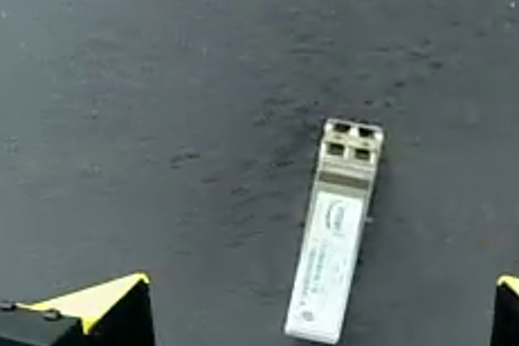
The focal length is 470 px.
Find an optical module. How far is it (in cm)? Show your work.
Location: (338, 232)
Endpoints: (305, 226), (360, 237)
Apparent size = sqrt((360 - 305)^2 + (237 - 226)^2) = 56 px
Physical size: about 1.4 cm
Depth = focal length * physical size / apparent size = 470 * 1.4 / 56 = 11.8 cm
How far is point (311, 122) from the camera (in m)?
0.118
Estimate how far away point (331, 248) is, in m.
0.112
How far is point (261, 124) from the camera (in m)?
0.118
